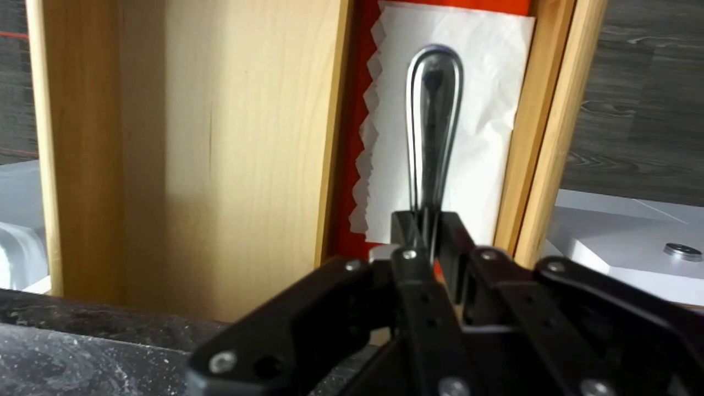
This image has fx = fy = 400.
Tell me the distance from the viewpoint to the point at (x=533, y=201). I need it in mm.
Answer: 295
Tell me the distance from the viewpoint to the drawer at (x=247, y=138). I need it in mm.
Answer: 369
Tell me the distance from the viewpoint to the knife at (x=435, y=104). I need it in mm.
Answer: 152
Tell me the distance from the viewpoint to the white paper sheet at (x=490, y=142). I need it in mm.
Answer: 336
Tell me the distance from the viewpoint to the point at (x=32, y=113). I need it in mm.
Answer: 1139
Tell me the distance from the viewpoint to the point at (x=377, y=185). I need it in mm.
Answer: 349
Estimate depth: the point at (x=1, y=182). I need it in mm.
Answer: 621
